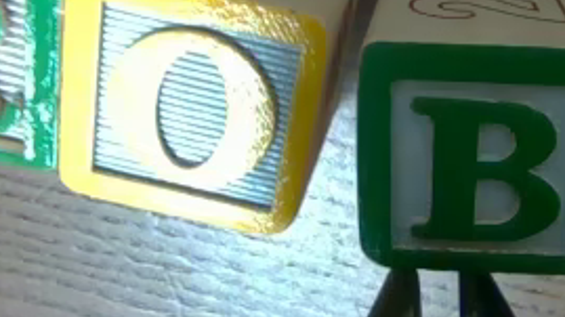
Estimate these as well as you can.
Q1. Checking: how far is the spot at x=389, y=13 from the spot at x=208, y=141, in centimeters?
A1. About 2.6 cm

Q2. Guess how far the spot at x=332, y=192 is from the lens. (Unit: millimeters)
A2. About 120 mm

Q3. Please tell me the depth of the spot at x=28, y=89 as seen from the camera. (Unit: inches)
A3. About 3.4 in

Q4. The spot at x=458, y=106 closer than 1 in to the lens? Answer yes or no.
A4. No

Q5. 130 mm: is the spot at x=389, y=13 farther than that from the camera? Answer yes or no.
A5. No

